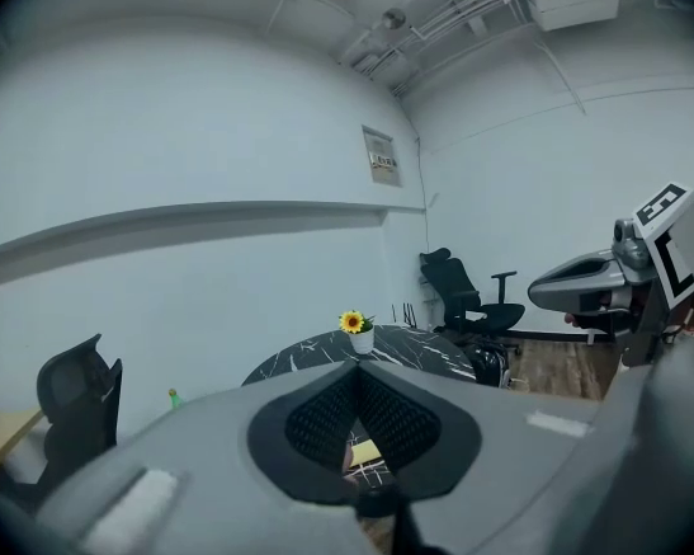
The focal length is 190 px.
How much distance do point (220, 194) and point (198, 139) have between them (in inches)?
12.91

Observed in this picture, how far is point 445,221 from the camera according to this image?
185.2 centimetres

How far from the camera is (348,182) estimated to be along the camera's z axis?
1.27 meters

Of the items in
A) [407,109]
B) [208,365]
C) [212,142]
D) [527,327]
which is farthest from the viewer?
[407,109]

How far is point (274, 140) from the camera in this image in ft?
3.03

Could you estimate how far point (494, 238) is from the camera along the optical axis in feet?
5.01

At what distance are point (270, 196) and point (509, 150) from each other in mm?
2043

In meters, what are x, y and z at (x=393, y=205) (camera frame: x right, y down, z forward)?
(0.414, -0.639, 1.590)

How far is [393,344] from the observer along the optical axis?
0.75 m

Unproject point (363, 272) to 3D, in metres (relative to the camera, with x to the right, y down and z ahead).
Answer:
(0.134, -0.041, 1.543)

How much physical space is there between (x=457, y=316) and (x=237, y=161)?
188.0cm

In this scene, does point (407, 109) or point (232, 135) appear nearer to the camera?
point (232, 135)

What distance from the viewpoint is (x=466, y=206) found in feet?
5.45

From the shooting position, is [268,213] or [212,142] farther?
[268,213]

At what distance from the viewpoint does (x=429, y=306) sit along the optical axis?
6.692 feet

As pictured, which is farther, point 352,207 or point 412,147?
point 412,147

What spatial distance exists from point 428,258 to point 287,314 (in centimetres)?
144.0

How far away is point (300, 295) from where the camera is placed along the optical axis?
1201 mm

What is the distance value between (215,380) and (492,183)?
2.60 metres

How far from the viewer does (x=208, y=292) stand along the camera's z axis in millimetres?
874

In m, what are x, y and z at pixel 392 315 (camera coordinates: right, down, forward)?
(0.434, 0.366, 1.781)

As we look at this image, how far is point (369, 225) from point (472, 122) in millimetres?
1544

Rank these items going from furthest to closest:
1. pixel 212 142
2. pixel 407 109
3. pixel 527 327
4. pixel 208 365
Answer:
pixel 407 109
pixel 527 327
pixel 208 365
pixel 212 142
